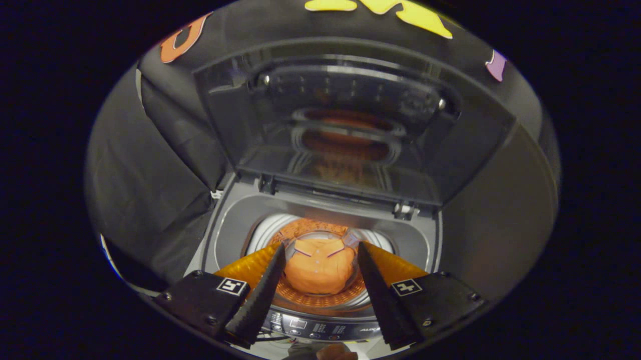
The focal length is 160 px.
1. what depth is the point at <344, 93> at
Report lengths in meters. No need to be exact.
0.12
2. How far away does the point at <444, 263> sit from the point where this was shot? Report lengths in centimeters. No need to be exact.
15
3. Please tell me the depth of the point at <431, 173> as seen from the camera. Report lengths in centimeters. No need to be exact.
16
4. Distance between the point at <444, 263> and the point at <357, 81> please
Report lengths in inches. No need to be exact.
11
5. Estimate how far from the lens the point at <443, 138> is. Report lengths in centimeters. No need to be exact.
12
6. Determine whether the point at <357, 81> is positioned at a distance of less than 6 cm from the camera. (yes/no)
no
